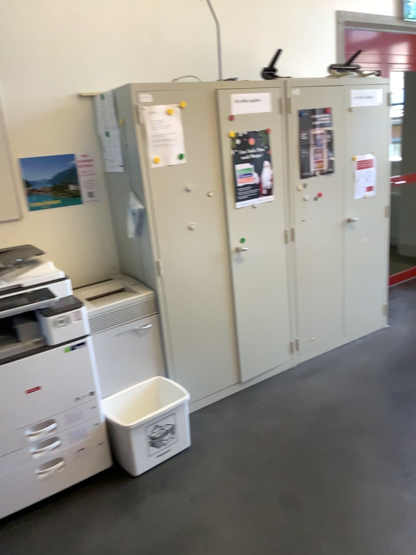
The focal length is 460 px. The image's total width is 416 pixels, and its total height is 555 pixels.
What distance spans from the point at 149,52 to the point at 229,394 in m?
2.20

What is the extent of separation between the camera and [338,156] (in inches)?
123

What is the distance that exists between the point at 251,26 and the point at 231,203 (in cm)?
139

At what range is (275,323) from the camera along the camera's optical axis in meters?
3.08

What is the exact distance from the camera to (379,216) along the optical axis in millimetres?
3455

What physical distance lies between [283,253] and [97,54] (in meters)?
1.64

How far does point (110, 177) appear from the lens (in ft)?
9.09

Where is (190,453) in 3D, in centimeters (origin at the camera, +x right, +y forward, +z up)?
(-9, 246, -97)

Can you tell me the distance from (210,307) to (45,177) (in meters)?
1.21

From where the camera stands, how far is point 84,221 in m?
2.77

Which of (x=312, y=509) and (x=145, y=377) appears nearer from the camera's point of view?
(x=312, y=509)

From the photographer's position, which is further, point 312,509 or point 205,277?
point 205,277

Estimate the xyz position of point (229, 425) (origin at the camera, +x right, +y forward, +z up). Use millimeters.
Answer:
(132, 2676, -896)

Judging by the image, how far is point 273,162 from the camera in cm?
282

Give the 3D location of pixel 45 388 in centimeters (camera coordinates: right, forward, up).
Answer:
(-73, 208, -53)

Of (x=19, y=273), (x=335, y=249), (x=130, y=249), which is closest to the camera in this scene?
(x=19, y=273)

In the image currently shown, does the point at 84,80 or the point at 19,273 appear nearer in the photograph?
the point at 19,273

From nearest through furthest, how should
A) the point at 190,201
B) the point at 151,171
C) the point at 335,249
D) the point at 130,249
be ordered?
the point at 151,171
the point at 190,201
the point at 130,249
the point at 335,249

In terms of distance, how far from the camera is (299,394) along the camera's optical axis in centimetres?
292

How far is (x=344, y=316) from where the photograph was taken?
348 centimetres

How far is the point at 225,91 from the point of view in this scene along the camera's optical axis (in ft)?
8.29

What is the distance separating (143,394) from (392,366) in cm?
173

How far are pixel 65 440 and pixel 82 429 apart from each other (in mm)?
91
